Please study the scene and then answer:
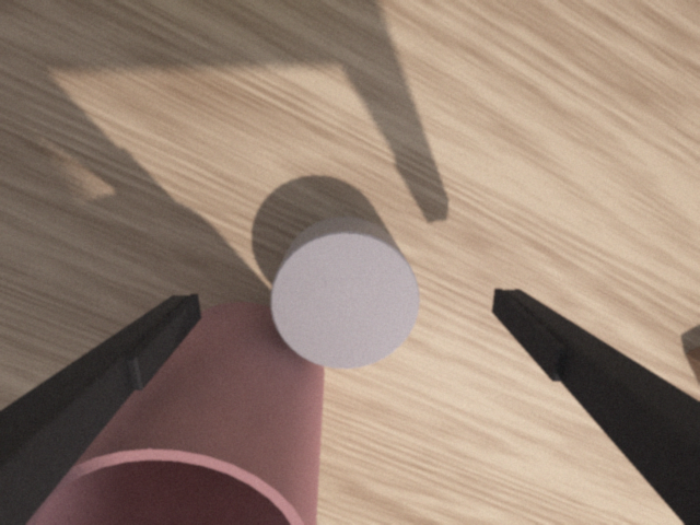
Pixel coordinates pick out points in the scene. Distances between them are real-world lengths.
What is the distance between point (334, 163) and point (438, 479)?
0.171m

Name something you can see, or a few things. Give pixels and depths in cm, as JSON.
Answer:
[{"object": "cylinder", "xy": [345, 294], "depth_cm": 13.2}, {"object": "mug", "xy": [213, 421], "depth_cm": 9.5}]

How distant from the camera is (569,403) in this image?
185 mm

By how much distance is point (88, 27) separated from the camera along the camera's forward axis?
130 mm

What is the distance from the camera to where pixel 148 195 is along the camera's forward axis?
148 mm

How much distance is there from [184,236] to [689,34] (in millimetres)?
209

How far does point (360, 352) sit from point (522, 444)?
0.384 feet

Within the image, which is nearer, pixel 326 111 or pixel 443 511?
pixel 326 111

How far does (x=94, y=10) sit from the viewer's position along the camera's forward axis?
12.9 cm

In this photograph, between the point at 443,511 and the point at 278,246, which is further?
the point at 443,511

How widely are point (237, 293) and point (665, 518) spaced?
0.885ft

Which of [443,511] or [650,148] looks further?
[443,511]

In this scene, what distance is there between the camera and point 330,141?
0.144 metres

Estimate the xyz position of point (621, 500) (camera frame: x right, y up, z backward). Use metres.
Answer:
(0.151, -0.132, -0.206)

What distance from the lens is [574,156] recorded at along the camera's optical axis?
0.489 feet

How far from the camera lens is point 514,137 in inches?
5.75

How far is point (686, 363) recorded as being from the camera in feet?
0.592

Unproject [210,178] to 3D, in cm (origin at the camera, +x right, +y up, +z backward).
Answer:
(-5.5, 3.3, -14.7)
